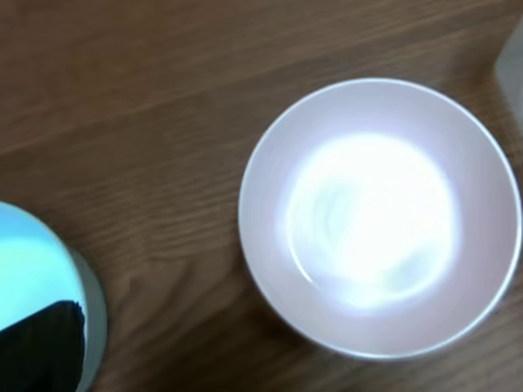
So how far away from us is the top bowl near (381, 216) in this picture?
231 mm
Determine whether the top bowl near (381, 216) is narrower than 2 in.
No
